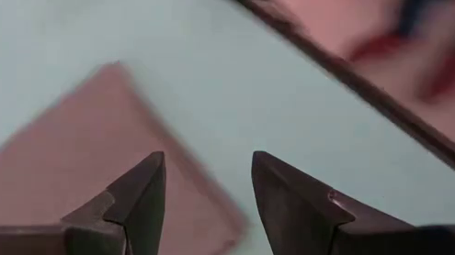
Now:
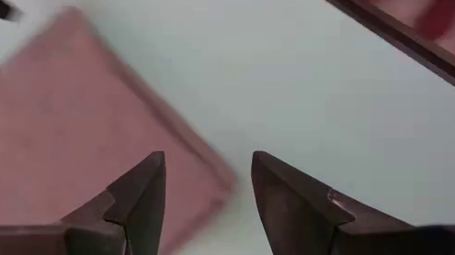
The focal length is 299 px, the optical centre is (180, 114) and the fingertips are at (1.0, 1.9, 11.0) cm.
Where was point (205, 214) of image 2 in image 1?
[218, 253]
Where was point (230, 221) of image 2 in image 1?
out of view
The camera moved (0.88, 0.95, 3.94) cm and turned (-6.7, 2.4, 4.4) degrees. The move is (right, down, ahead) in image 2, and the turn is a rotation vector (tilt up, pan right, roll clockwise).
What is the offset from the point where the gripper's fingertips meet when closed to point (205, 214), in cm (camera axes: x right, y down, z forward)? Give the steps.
Same point in image 1: (218, 253)
Lens distortion: small
Corrected for the turn = (218, 253) rotated by (6.7, -2.4, -4.4) degrees = (213, 209)
Parallax in x = 213 - 205 = 8 px, too small to triangulate
Estimated depth ≈ 20.1 cm
Right of the camera = (x - centre x) · depth / focal length = (205 - 180) · 20.1 / 299 = 1.7 cm
Down from the camera = (y - centre y) · depth / focal length = (214 - 114) · 20.1 / 299 = 6.7 cm
From the fingertips = (right, down, depth) - fingertips = (1.7, 6.7, 20.1) - (1.0, 1.9, 11.0) = (0.7, 4.8, 9.1) cm
Would the fingertips close on that exact spot? no
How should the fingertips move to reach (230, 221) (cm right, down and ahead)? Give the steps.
Same point in image 1: out of view, so can't triangulate
Estimated depth ≈ 19.7 cm
Right of the camera = (x - centre x) · depth / focal length = (230 - 180) · 19.7 / 299 = 3.3 cm
Down from the camera = (y - centre y) · depth / focal length = (221 - 114) · 19.7 / 299 = 7.0 cm
From the fingertips = (right, down, depth) - fingertips = (3.3, 7.0, 19.7) - (1.0, 1.9, 11.0) = (2.3, 5.1, 8.7) cm
Would the fingertips close on that exact spot? no
